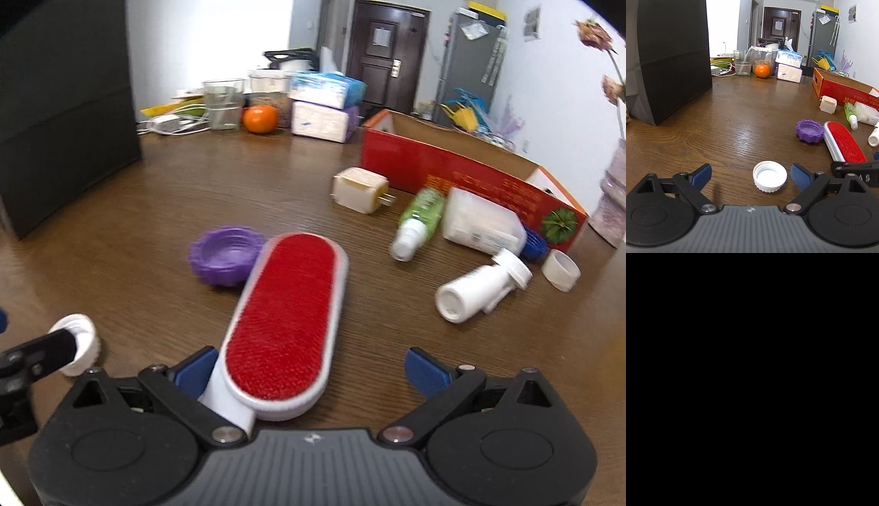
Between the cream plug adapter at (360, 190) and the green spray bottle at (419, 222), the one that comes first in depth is the green spray bottle.
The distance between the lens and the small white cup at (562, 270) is 228 mm.
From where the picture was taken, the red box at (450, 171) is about 304 mm away.
